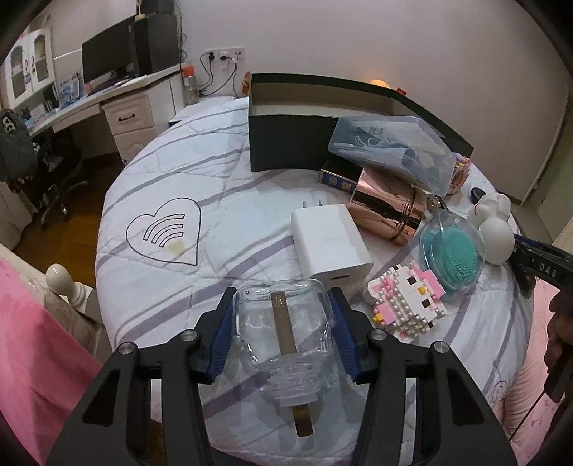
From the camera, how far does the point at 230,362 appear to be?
0.096 meters

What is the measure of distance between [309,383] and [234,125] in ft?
0.957

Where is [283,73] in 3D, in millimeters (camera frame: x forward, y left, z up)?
(306, -4, 280)

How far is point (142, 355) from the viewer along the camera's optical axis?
62mm

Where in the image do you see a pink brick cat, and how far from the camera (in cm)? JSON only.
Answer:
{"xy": [408, 298], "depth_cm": 9.8}

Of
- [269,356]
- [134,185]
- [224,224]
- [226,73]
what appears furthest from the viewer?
[226,73]

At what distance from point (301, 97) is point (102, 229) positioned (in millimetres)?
367

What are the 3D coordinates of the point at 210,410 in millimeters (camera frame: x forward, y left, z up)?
(79, 35, -86)

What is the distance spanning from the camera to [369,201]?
0.138 metres

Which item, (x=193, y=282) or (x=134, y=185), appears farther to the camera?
(x=134, y=185)

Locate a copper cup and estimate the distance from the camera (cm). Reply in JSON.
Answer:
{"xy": [390, 212], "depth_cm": 13.4}

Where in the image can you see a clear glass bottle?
(285, 337)

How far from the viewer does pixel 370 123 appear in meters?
0.130

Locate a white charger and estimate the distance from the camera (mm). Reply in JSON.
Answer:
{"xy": [330, 244], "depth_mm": 125}

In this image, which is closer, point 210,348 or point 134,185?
point 210,348

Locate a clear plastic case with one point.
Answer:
(390, 147)

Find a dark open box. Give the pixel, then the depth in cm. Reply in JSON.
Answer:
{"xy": [287, 122], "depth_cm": 16.4}

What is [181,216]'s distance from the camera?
156mm

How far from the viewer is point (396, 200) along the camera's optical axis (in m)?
0.131

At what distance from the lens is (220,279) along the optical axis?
126 mm

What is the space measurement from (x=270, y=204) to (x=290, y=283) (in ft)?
0.239

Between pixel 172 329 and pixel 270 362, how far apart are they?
5.8 cm

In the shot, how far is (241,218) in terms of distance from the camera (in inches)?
6.20
